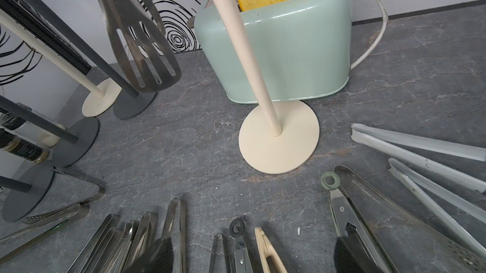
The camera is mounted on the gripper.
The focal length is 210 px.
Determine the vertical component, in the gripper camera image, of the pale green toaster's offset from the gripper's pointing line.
0.072 metres up
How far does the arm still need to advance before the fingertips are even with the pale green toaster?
0.226 metres
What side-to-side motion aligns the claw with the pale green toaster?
0.057 metres right
